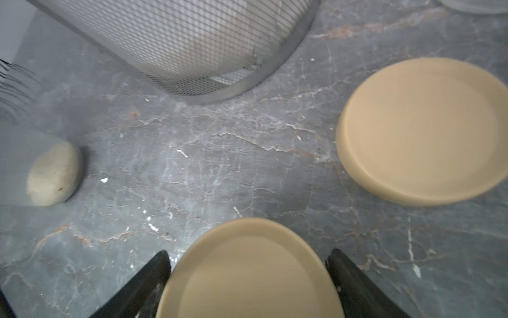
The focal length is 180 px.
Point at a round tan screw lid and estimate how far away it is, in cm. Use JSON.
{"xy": [422, 128], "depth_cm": 10.1}
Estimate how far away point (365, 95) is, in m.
0.114
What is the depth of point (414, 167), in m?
0.099
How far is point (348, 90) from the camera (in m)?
0.138
